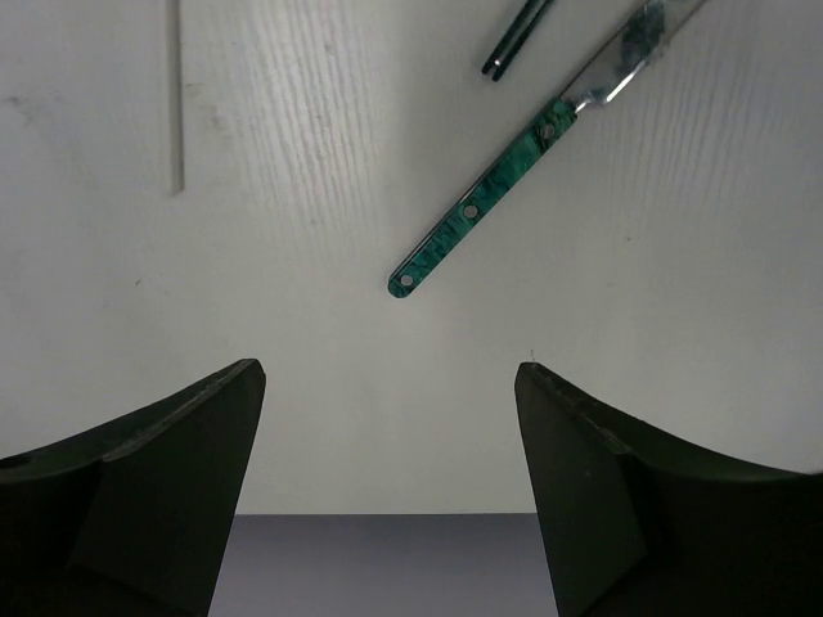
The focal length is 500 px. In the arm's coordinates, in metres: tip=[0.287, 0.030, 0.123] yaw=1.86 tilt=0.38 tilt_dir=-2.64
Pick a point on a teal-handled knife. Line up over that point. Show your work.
Teal-handled knife: pixel (638, 44)
Spot straight below the gripper: (414, 245)
Offset right in the image ~ 0.084 m
Offset up in the image ~ 0.086 m
Image right, in the arm's axes = (cos(yaw), sin(yaw)) = (cos(1.86), sin(1.86)) = (-0.285, 0.958)
Image up, in the arm's axes = (-sin(yaw), cos(yaw)) = (-0.958, -0.285)
Move = offset right * image right + offset up * image up = 0.084 * (-0.285, 0.958) + 0.086 * (-0.958, -0.285) = (-0.106, 0.056) m
Target = tip + move = (0.287, 0.030) + (-0.106, 0.056) = (0.181, 0.086) m
Length of the move = sqrt((-0.106)**2 + 0.056**2) = 0.120 m
Lined up already (within 0.02 m)? 0.120 >= 0.02, so no
